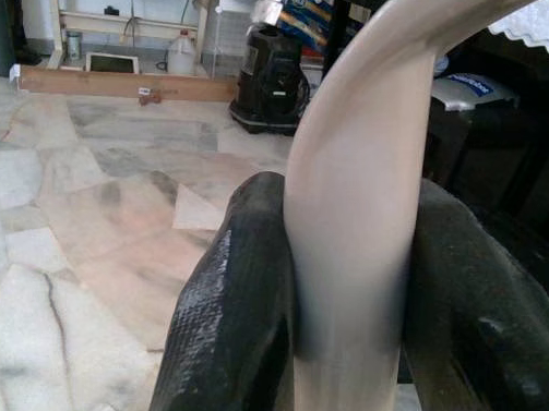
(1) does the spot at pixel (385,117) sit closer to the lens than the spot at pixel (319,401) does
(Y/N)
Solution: Y
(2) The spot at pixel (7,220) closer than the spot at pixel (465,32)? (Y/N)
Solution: N
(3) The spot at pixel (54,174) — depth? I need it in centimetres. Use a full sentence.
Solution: In camera coordinates, the spot at pixel (54,174) has a depth of 132.8 centimetres.
